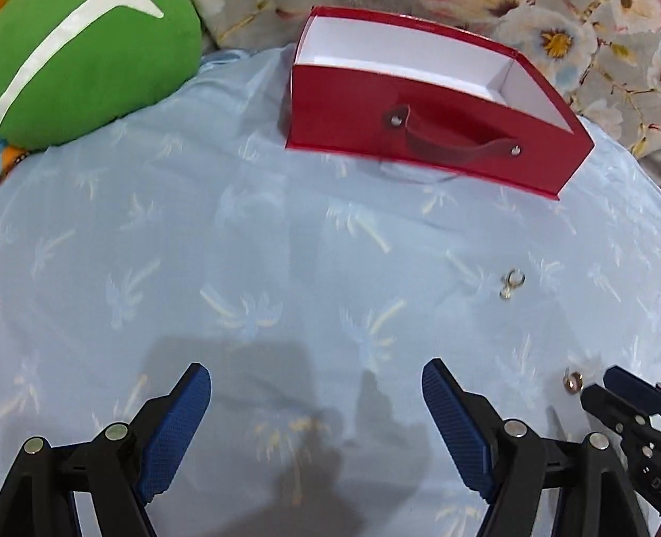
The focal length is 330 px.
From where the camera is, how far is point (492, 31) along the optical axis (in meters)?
0.378

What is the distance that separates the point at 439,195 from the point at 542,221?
12.5cm

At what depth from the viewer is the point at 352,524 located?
120 millimetres

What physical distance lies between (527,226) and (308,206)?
0.214 metres

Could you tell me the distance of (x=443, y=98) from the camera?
245 mm

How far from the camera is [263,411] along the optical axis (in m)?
0.152

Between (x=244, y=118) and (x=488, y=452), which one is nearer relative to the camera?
(x=488, y=452)

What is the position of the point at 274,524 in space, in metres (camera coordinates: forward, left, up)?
(0.116, 0.025, -0.120)

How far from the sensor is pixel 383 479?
0.136m

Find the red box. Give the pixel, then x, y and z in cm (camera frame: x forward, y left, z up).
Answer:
(425, 113), at (26.0, -8.6, 13.9)

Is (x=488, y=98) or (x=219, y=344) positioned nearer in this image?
(x=219, y=344)

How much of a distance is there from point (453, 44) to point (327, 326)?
1.531ft

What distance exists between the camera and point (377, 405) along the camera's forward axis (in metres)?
0.161

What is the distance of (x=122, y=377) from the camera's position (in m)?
0.148

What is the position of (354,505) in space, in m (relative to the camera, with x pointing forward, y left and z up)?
(0.127, -0.013, -0.115)

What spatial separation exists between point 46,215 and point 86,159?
9.0cm

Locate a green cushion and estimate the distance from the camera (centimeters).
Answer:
[82,55], 24.0 centimeters

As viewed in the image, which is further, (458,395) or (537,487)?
(458,395)

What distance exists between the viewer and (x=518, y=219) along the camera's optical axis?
0.283 meters
